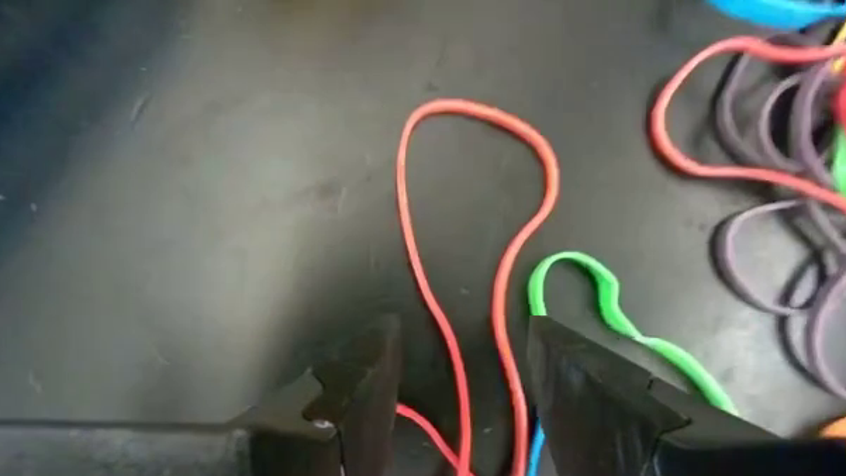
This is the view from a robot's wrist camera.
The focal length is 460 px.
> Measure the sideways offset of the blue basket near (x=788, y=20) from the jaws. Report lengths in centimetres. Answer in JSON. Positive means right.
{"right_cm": 9.7}
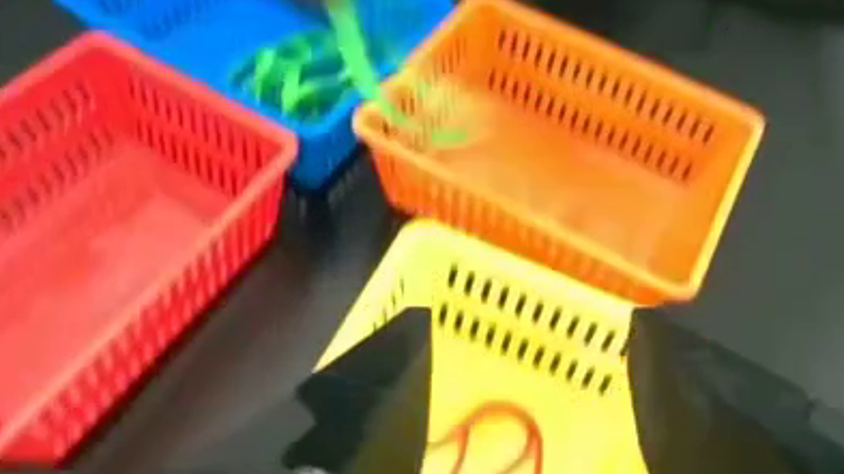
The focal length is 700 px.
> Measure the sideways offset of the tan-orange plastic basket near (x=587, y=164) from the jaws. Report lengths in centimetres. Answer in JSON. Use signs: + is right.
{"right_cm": 4.8}
